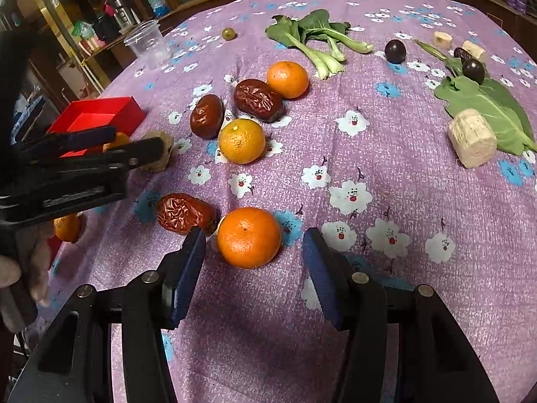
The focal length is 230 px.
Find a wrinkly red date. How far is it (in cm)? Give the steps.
Location: (185, 214)
Edges: (179, 234), (192, 196)
Size in pixels = √((192 − 179)² + (234 − 196)²) = 40 px
True size ≈ 2.5 cm
Depth = focal length × true size / size in pixels = 230 × 2.5 / 40 = 14.4 cm
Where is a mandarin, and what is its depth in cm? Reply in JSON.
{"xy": [249, 238], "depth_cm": 11.2}
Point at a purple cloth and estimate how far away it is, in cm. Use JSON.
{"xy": [409, 194], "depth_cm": 12.0}
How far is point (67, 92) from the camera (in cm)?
261.8
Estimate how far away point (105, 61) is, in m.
1.66
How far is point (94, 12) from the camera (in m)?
1.38
